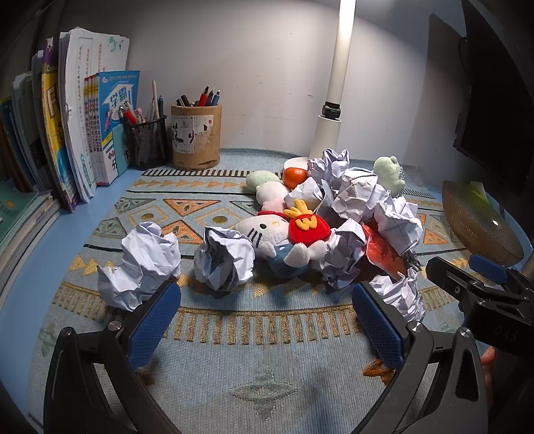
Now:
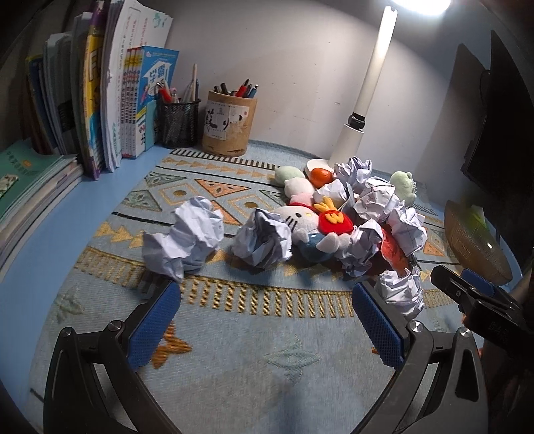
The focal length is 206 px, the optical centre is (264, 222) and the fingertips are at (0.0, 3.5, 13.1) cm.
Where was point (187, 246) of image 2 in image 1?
[136, 277]
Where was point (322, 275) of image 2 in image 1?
[299, 290]
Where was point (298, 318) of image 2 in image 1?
[269, 344]
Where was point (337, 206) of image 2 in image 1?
[311, 208]
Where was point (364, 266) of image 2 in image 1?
[349, 274]
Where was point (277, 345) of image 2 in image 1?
[245, 376]
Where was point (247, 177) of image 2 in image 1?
[218, 189]
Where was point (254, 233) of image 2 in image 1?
[208, 255]
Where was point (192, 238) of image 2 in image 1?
[139, 269]
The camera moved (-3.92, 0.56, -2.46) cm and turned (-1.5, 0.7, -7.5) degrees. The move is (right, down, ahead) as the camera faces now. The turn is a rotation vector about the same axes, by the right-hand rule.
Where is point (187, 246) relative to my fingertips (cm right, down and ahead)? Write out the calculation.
Same point in image 1: (136, 277)
Lens distortion: too large to triangulate
Depth by eye: about 14.9 cm
Right of the camera: about -6.0 cm
Down from the camera: about 1.8 cm
Offset = (right, down, depth) - fingertips = (-6.0, 1.8, 14.9) - (0.0, 3.5, 13.1) = (-6.0, -1.7, 1.8) cm
Between the fingers? no
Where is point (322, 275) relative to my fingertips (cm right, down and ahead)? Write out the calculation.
Same point in image 1: (299, 290)
Lens distortion: small
Without the rotation = (299, 290) rotated by (1.5, -0.7, 7.5) degrees = (287, 288)
Parallax in x = 287 - 322 = -35 px
Pixels from centre = 287 - 264 = 23 px
Depth = (focal length * move right - pixels from centre * move ahead) / parallax = (206 * (-3.92) - 23 * (-2.46)) / (-35) = (-807.52 - (-56.58)) / (-35) = -750.94 / (-35) = 21.5 cm
Right of the camera: about 6.3 cm
Down from the camera: about 5.8 cm
Offset = (right, down, depth) - fingertips = (6.3, 5.8, 21.5) - (0.0, 3.5, 13.1) = (6.3, 2.3, 8.4) cm
Between the fingers? no
